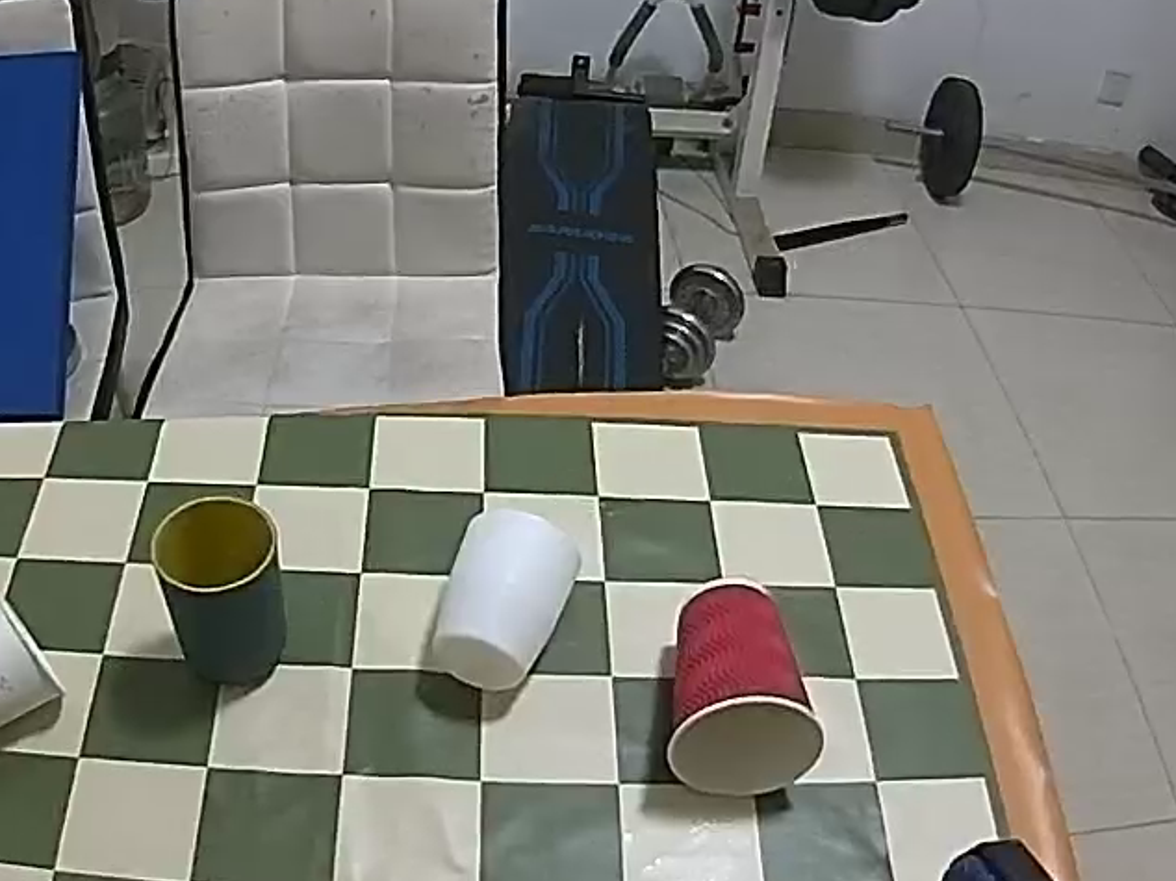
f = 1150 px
How long is the red cup in reality? (in centimetres)
12.6 centimeters
In this picture, how far from the camera is the red cup? (in centimetres)
60.8 centimeters
